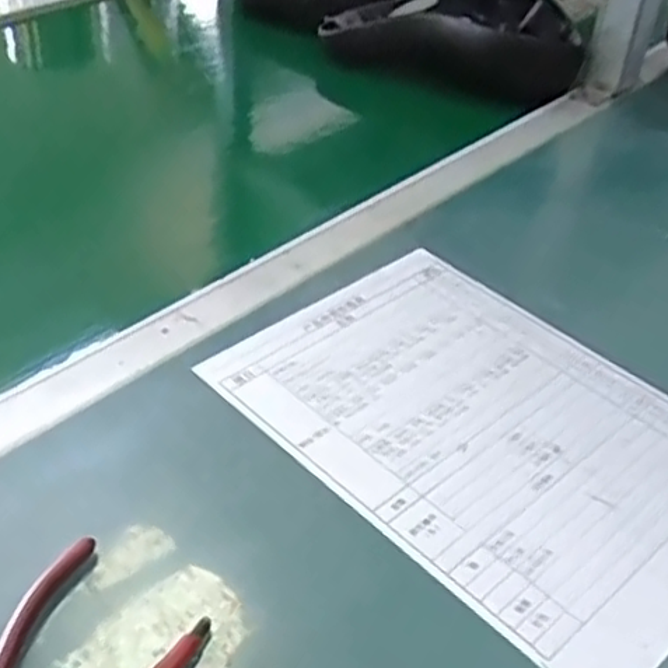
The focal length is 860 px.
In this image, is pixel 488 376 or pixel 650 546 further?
pixel 488 376

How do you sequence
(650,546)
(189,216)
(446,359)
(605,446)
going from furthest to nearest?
(189,216), (446,359), (605,446), (650,546)

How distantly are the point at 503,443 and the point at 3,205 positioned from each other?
1016 millimetres

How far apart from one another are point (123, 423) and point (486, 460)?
0.673 ft

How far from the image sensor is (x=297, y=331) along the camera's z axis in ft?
1.847

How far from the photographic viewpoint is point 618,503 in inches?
18.39

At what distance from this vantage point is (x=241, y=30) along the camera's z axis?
1054 millimetres

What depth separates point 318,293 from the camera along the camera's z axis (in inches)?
23.92

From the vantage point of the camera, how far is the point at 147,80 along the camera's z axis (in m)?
1.260

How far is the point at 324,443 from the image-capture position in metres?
0.483

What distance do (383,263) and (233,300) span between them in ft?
0.398

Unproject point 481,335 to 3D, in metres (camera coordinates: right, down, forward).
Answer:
(0.096, 0.002, 0.568)

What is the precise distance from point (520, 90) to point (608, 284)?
214mm

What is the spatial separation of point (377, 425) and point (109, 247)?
0.974 meters

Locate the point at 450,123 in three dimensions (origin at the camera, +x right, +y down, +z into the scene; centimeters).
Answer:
(12.2, -22.0, 93.3)

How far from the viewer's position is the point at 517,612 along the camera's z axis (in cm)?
40.7

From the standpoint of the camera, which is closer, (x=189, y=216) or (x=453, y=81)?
(x=453, y=81)

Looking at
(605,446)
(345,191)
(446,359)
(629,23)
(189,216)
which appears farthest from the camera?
(189,216)

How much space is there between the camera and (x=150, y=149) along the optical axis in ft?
4.303

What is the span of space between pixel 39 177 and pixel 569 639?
1114 millimetres

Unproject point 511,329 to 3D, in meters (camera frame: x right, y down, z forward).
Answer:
(0.117, -0.002, 0.574)

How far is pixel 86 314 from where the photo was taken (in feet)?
4.615
